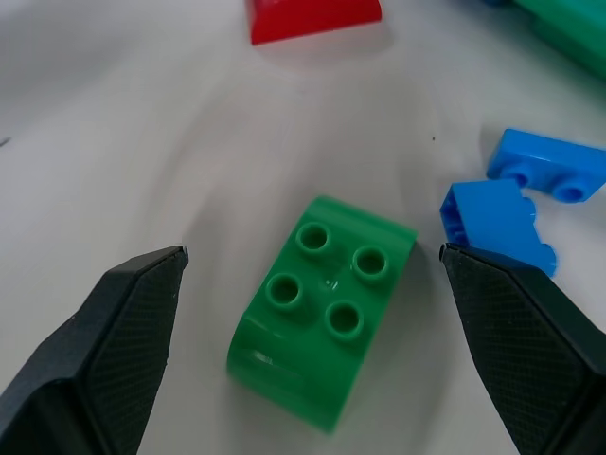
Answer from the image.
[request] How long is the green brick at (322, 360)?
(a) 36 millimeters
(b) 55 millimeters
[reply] (b)
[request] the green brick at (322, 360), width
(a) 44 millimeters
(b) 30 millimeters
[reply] (b)
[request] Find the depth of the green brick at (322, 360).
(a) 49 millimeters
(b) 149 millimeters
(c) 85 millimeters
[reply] (c)
